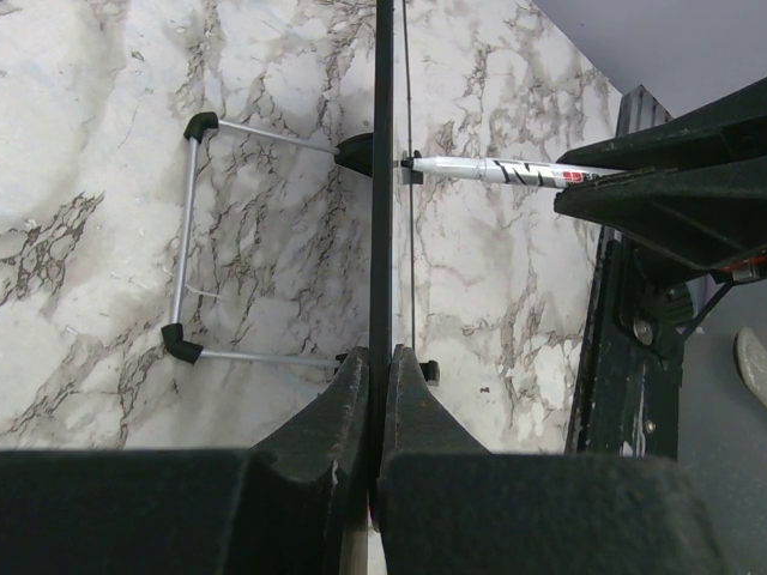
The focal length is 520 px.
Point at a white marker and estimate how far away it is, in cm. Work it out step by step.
Location: (494, 170)
Edge pixels: (412, 163), (596, 179)
Size in pixels = sqrt((596 - 412)**2 + (179 - 163)**2) = 185 px
True size ~ 7.7 cm
Depth = focal length * true size / size in pixels = 520 * 7.7 / 185 = 21.6 cm
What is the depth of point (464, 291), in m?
0.418
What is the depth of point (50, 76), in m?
0.289
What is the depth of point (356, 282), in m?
0.362
